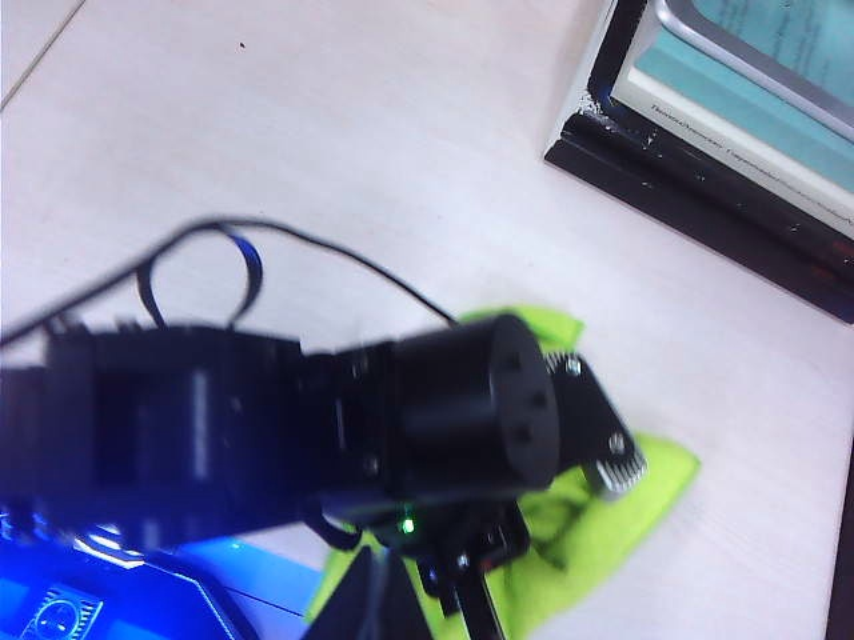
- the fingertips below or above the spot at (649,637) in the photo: above
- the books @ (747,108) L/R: right
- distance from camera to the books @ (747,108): 40.5 centimetres
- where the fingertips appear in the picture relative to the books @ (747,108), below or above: below
